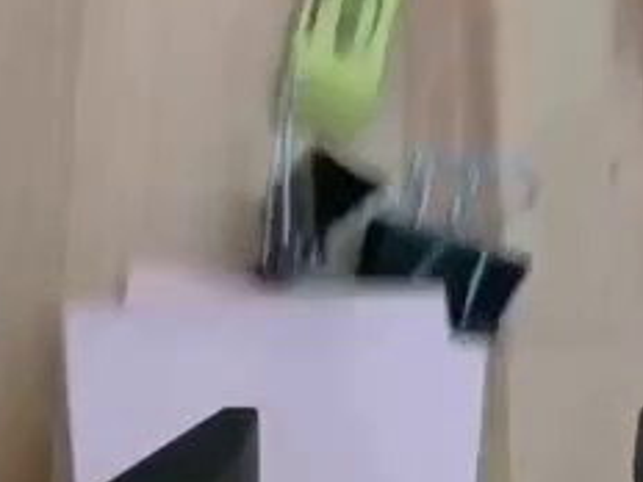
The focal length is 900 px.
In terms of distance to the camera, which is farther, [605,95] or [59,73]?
[605,95]

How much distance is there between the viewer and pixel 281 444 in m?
0.170

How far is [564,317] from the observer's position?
211mm

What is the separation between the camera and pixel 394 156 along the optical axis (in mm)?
203

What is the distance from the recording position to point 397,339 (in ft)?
0.602

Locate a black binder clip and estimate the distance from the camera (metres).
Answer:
[425, 264], 0.190 metres

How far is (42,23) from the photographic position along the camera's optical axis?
0.592 ft

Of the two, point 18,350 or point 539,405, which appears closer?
point 18,350

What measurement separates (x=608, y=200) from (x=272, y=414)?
10.5cm

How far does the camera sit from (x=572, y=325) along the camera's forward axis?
0.211 metres

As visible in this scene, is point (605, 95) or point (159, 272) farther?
point (605, 95)

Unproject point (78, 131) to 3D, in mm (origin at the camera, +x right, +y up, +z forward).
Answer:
(-47, 21, 178)

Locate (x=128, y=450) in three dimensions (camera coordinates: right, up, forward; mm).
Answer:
(-34, -37, 160)

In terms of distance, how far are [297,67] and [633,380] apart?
0.358ft

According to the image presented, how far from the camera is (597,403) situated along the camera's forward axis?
0.209m

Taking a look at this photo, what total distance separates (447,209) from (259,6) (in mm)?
61

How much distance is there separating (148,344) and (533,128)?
4.28 inches

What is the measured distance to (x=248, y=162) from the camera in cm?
19.0
